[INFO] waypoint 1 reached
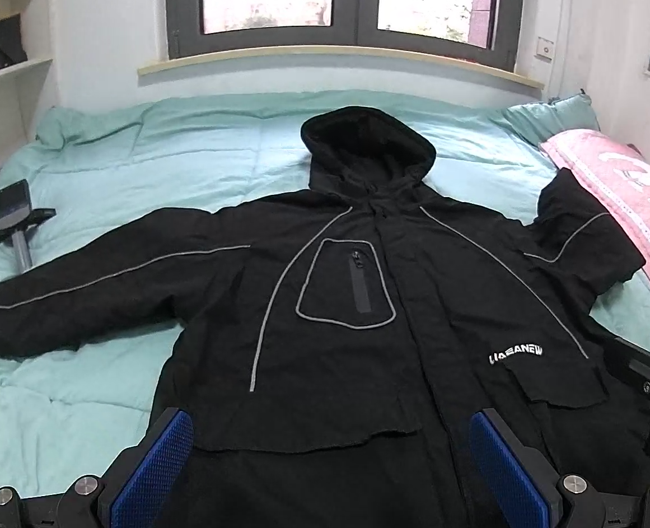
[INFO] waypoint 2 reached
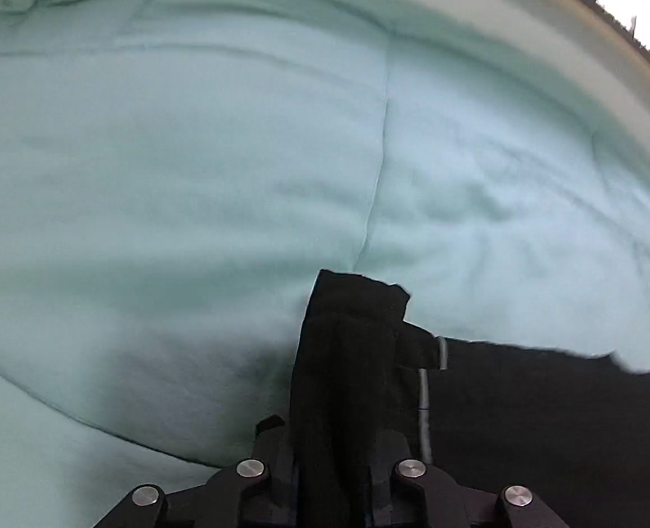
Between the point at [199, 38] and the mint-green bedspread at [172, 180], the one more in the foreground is the mint-green bedspread at [172, 180].
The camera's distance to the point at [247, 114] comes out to twenty-four centimetres.
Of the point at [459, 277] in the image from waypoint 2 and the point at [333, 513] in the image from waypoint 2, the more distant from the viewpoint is the point at [459, 277] in the image from waypoint 2.
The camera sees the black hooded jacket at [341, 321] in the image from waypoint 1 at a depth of thirty-six centimetres.
